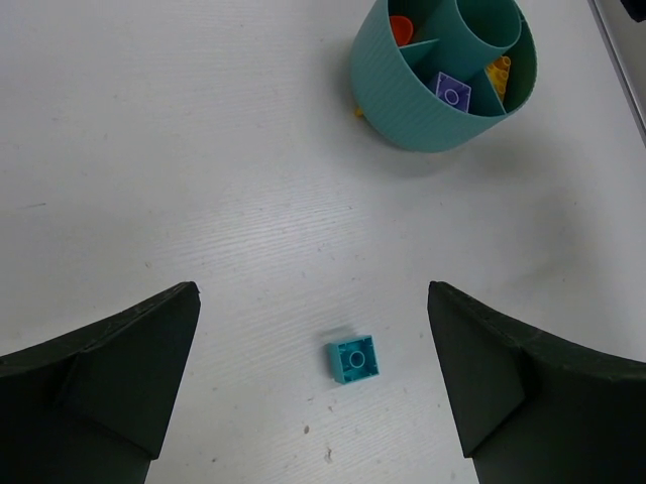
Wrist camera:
Q1. To blur out the purple brick @ column 447, row 88 for privacy, which half of the image should I blur, left or right? Answer in JSON.
A1. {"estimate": "right"}

Q2. Taking max over x of the image's centre point and the purple brick @ column 447, row 88, which would be picked, the centre or the object? Answer in JSON.
A2. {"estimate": "the object"}

